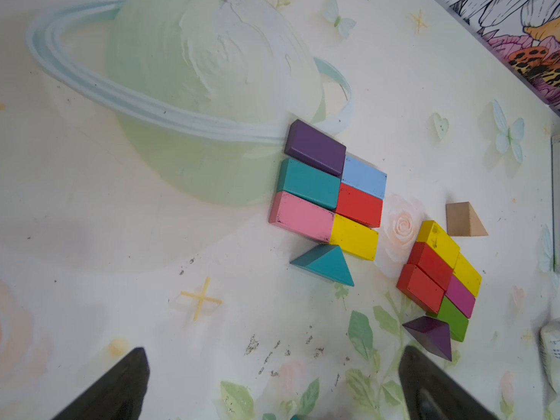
### Horizontally speaking, is the purple triangle right of the tool tip?
Yep

### Along the line the hand is pointing, how far ahead of the fingertips does the purple triangle lie? Round it.
13 centimeters

